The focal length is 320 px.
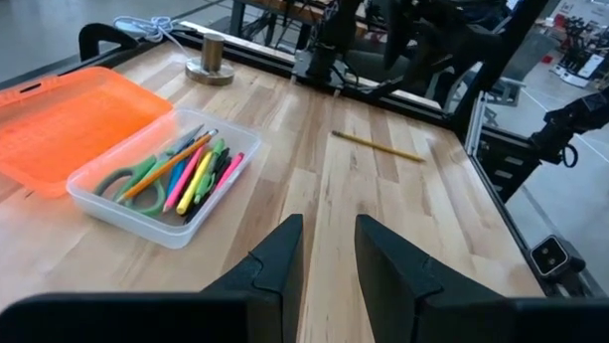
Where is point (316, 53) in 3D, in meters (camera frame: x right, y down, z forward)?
(0.027, -0.269, 0.737)

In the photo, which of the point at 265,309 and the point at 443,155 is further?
the point at 443,155

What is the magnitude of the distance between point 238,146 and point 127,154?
0.478 feet

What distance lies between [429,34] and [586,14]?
5.622 m

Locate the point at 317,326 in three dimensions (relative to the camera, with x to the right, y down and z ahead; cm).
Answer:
(1.2, 14.3, 29.5)

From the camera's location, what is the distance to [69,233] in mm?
300

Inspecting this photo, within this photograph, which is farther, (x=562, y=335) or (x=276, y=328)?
(x=276, y=328)

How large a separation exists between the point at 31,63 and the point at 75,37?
2.036 feet

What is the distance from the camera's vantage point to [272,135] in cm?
54.3

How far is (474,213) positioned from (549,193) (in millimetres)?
3004

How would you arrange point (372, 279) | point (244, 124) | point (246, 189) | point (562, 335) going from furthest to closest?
point (244, 124) → point (246, 189) → point (372, 279) → point (562, 335)

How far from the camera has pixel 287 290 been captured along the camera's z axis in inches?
2.64

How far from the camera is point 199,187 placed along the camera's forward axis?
370mm

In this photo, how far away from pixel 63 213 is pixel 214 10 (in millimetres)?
4358

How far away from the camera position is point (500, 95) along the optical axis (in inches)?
133.04

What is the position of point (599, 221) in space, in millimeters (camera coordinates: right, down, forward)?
(2484, 419, 2679)

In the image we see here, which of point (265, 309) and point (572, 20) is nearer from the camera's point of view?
point (265, 309)

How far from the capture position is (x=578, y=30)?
4.328 meters

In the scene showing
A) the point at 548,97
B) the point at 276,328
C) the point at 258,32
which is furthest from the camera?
the point at 548,97

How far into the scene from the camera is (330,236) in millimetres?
392

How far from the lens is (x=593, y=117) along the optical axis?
735 millimetres

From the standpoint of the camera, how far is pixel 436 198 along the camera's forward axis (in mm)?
528

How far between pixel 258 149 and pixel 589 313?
478 millimetres
